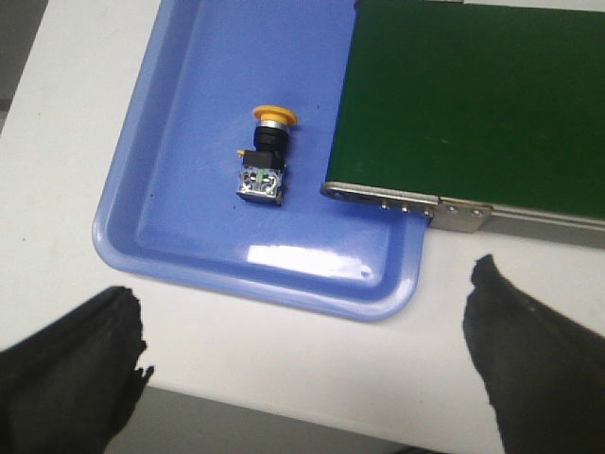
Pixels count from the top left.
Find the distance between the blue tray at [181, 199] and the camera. approximately 404 mm
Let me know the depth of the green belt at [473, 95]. approximately 323 mm
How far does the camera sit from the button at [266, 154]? approximately 373 mm
